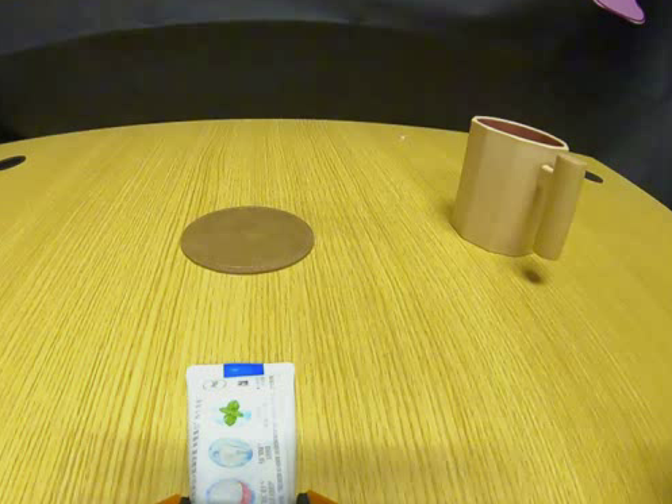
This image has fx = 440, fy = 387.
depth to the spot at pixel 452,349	21.9 cm.
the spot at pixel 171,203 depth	34.1 cm.
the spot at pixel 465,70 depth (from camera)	58.3 cm.
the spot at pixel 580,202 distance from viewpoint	48.0 cm.
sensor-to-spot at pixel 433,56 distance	56.3 cm.
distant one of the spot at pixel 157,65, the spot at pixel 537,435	The spot at pixel 157,65.
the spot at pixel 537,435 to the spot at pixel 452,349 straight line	6.9 cm.
